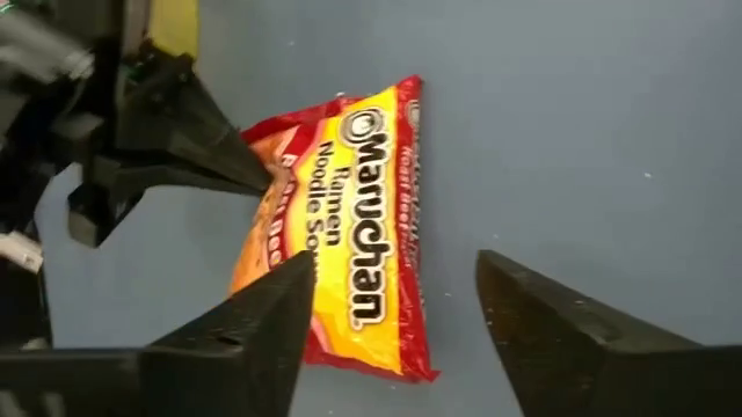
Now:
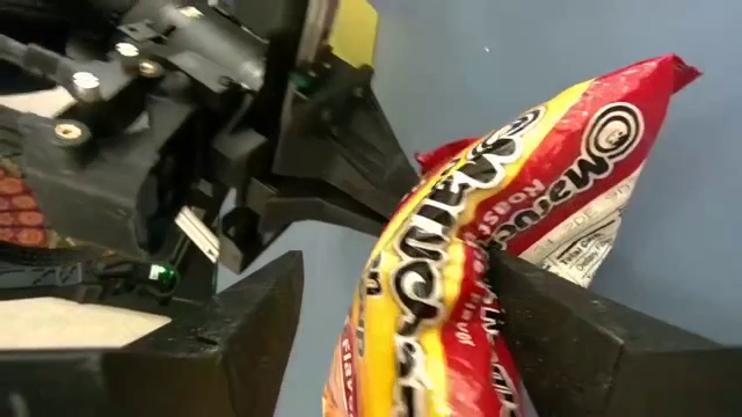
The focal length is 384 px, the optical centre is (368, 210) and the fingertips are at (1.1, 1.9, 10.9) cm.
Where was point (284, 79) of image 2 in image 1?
[114, 69]
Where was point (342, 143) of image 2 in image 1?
[175, 119]
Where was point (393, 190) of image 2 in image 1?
[225, 152]
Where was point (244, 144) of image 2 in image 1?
[83, 125]
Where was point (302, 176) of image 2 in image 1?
[145, 148]
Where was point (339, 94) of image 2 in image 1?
[165, 79]
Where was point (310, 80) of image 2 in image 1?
[138, 69]
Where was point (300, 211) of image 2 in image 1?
[149, 178]
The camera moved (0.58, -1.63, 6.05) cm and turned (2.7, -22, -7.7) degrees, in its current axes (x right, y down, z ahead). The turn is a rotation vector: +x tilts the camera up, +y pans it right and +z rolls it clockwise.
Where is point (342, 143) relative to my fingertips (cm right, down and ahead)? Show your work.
Match in image 1: (175, 119)
Lens distortion: small
Without the rotation = (175, 119) rotated by (-2.7, 22, 7.7) degrees = (348, 133)
Disparity in y = 133 - 143 = -10 px
Pixels from centre = 133 - 210 = -77 px
Depth = (focal length * move down - pixels from centre * move ahead) / disparity = (384 * (-1.63) - (-77) * 6.05) / (-10) = (-625.92 - (-465.85)) / (-10) = -160.07 / (-10) = 16.0 cm
Right of the camera = (x - centre x) * depth / focal length = (342 - 368) * 16.0 / 384 = -1.1 cm
Down from the camera = (y - centre y) * depth / focal length = (143 - 210) * 16.0 / 384 = -2.8 cm
From the fingertips = (right, down, depth) - fingertips = (-1.1, -2.8, 16.0) - (1.1, 1.9, 10.9) = (-2.2, -4.7, 5.1) cm
Is that point where the fingertips would close? no
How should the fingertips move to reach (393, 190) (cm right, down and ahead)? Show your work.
Match in image 1: (225, 152)
Lens distortion: small
Without the rotation = (225, 152) rotated by (-2.7, 22, 7.7) degrees = (386, 166)
Disparity in y = 166 - 190 = -24 px
Pixels from centre = 166 - 210 = -44 px
Depth = (focal length * move down - pixels from centre * move ahead) / disparity = (384 * (-1.63) - (-44) * 6.05) / (-24) = (-625.92 - (-266.2)) / (-24) = -359.72 / (-24) = 15.0 cm
Right of the camera = (x - centre x) * depth / focal length = (393 - 368) * 15.0 / 384 = 1.0 cm
Down from the camera = (y - centre y) * depth / focal length = (190 - 210) * 15.0 / 384 = -0.8 cm
From the fingertips = (right, down, depth) - fingertips = (1.0, -0.8, 15.0) - (1.1, 1.9, 10.9) = (-0.1, -2.7, 4.1) cm
Is that point where the fingertips would close? no
